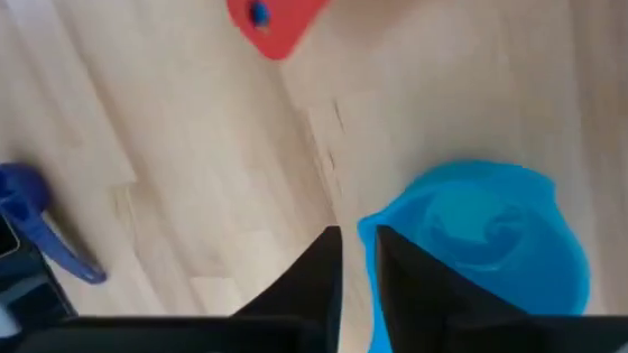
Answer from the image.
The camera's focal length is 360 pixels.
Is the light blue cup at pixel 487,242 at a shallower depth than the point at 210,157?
Yes.
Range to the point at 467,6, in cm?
12.7 cm.
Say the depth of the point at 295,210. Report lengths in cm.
19.7 cm.
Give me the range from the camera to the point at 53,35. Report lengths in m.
0.222 m.
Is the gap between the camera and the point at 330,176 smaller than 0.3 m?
Yes.
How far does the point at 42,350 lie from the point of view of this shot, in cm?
3.6 cm.
